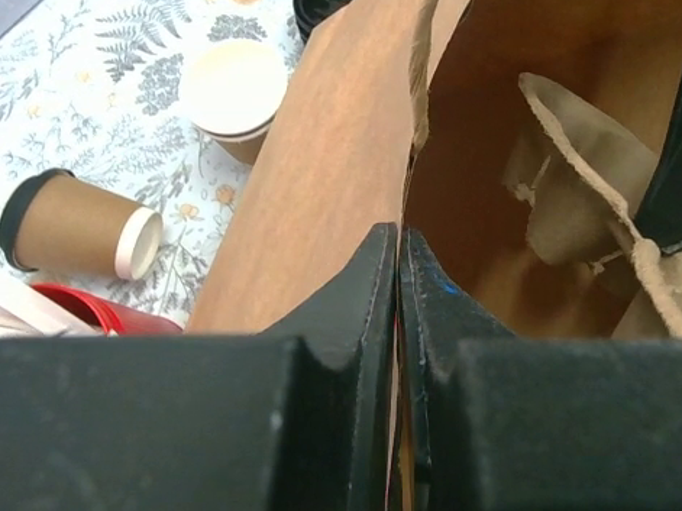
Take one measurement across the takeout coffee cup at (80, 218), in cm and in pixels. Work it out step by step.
Actual span ~ 7.3 cm
Edge pixels: (76, 272), (83, 183)
Span in the image = sqrt((83 - 76)**2 + (272 - 183)**2) = 89 px
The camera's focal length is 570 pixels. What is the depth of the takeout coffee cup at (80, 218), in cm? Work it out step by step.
Distance from the camera = focal length * actual span / span in the image = 570 * 7.3 / 89 = 46.8 cm
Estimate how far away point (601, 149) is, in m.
0.23
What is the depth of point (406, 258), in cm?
11.7
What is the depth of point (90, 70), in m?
0.59
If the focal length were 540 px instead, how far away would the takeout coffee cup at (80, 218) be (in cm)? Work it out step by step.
Distance from the camera = focal length * actual span / span in the image = 540 * 7.3 / 89 = 44.3 cm
